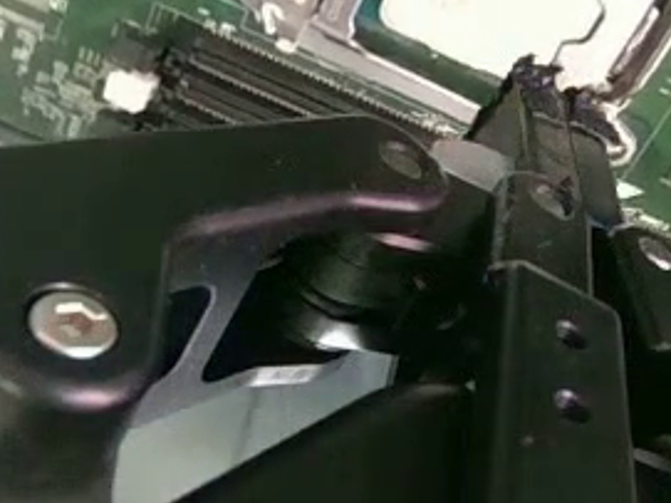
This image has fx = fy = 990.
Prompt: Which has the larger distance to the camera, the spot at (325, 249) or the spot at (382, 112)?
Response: The spot at (382, 112)

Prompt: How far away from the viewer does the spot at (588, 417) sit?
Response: 3.2 inches

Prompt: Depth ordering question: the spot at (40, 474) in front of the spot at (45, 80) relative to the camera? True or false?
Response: True

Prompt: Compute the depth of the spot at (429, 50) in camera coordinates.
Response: 8.5 inches

